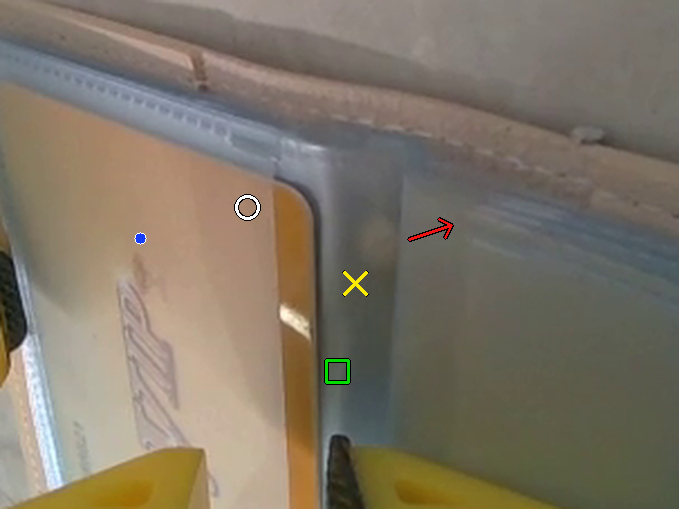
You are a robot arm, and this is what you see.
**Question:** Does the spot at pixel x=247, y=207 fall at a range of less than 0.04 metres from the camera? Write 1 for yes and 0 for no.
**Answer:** 0

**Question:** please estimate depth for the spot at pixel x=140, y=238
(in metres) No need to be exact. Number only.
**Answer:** 0.11

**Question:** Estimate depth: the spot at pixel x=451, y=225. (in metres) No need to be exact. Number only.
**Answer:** 0.08

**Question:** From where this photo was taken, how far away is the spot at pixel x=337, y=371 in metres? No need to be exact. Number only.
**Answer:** 0.09

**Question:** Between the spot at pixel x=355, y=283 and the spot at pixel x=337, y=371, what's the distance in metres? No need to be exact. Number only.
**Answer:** 0.01

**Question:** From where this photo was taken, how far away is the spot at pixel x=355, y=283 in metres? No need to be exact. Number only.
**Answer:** 0.09

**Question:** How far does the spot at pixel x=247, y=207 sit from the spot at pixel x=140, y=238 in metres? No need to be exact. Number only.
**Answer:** 0.02

